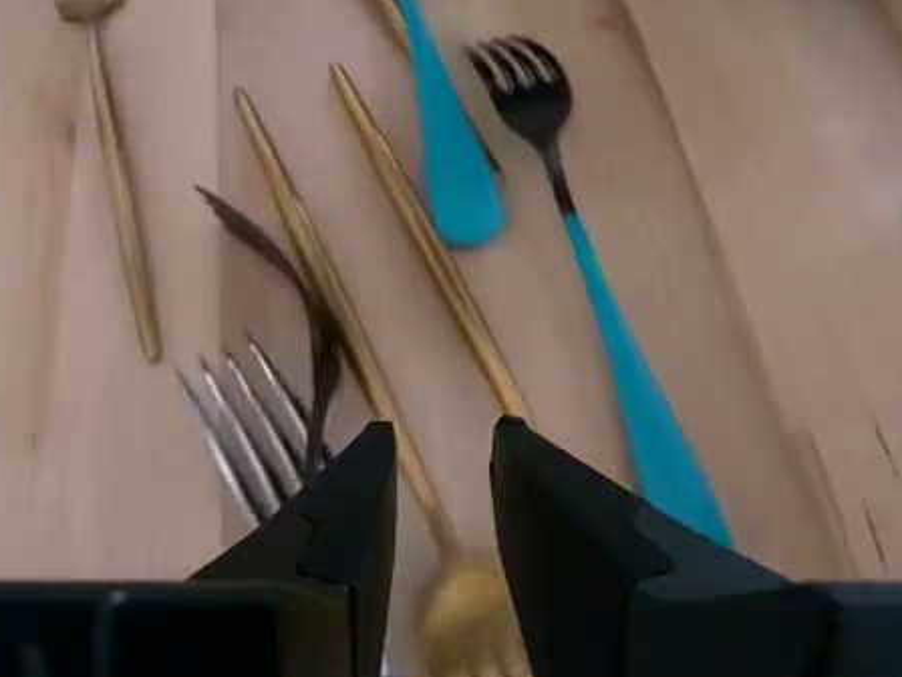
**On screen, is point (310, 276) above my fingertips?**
yes

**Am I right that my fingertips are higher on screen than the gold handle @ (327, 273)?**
no

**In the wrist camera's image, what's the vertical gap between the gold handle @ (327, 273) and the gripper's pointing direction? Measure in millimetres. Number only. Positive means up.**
+8

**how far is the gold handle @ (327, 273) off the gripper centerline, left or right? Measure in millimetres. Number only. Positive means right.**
-28

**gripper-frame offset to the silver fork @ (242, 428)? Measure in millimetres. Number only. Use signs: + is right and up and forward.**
(-48, -25, +50)

